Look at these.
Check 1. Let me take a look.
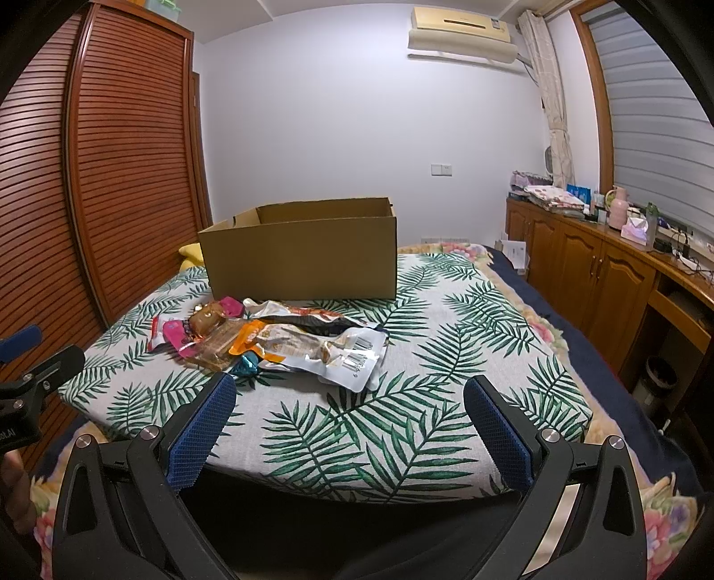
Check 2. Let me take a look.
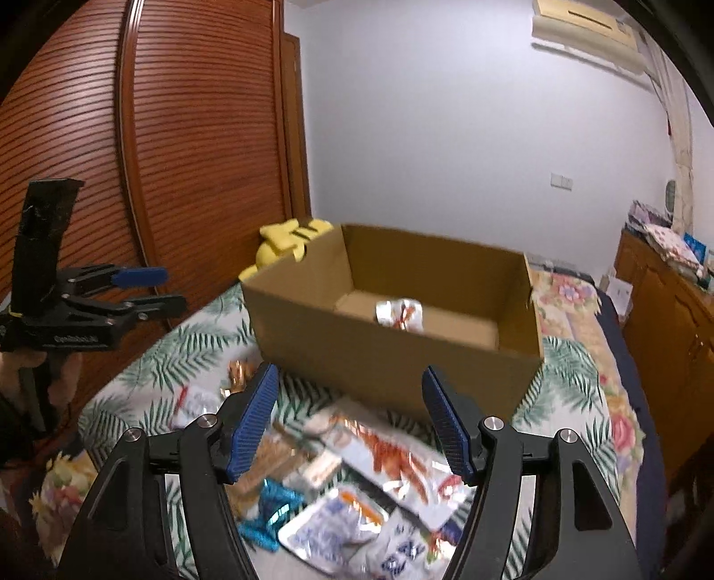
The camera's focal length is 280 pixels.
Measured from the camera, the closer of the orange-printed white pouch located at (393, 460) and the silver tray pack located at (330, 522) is the silver tray pack.
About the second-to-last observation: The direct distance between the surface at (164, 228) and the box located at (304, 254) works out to 0.957 m.
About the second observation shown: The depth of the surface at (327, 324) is 0.253 m.
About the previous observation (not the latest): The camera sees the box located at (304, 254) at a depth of 0.389 m.
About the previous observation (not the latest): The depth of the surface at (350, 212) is 0.579 m.
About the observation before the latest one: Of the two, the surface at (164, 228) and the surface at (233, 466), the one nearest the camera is the surface at (233, 466).
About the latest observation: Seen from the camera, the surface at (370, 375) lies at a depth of 0.264 m.
